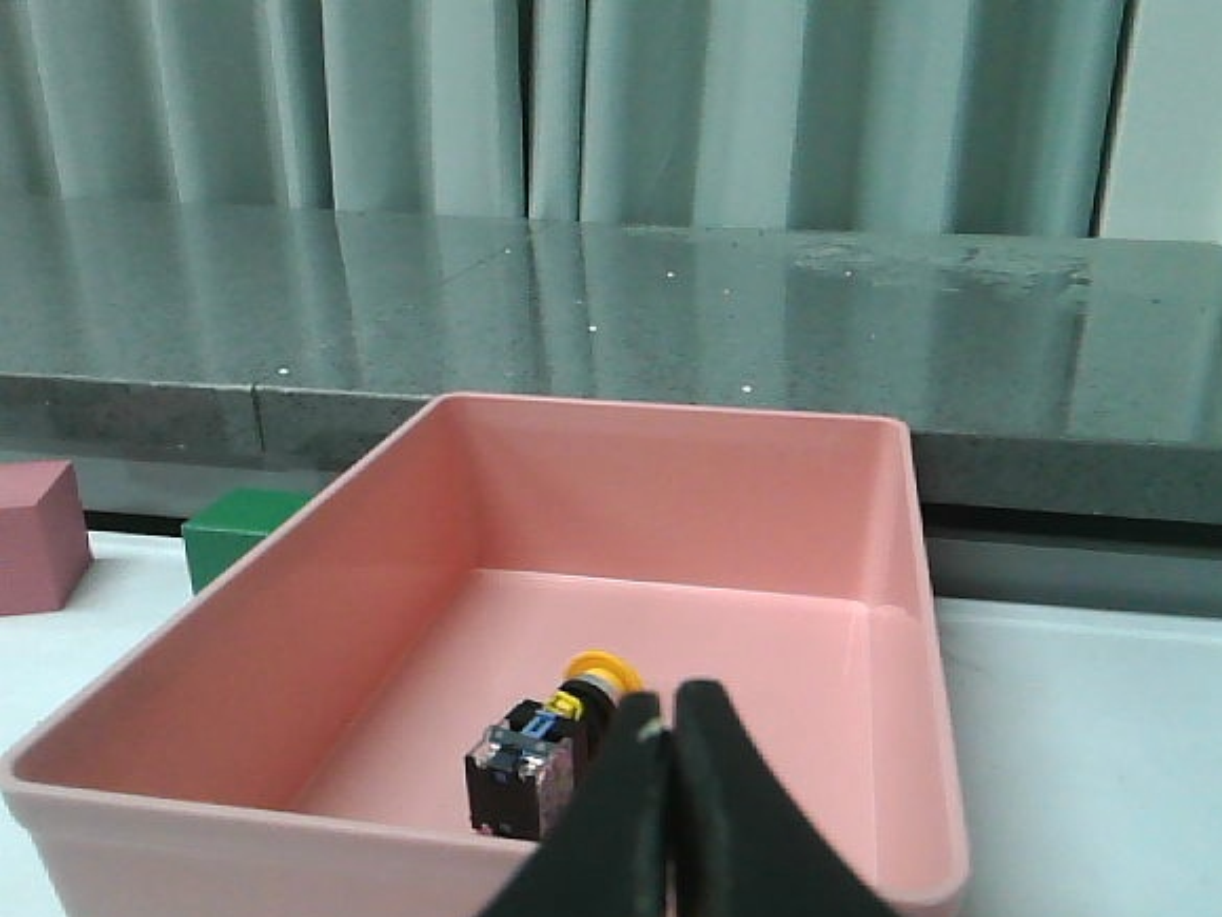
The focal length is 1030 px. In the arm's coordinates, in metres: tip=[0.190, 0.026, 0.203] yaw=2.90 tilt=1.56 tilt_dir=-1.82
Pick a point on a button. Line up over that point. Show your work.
Button: pixel (544, 745)
Going straight down, the gripper lands: below the picture
Offset right in the picture ≈ -0.043 m
Offset up in the picture ≈ 0.209 m
Picture right, in the arm's axes = (cos(yaw), sin(yaw)) = (cos(2.90), sin(2.90)) = (-0.971, 0.239)
Picture up, in the arm's axes = (-sin(yaw), cos(yaw)) = (-0.239, -0.971)
Move = offset right · picture right + offset up · picture up = -0.043 · (-0.971, 0.239) + 0.209 · (-0.239, -0.971) = (-0.008, -0.213) m
Target = tip + move = (0.190, 0.026) + (-0.008, -0.213) = (0.182, -0.187) m
Distance to move = √((-0.008)² + (-0.213)²) = 0.213 m
Lined up already (within 0.02 m)? 0.213 ≥ 0.02, so no
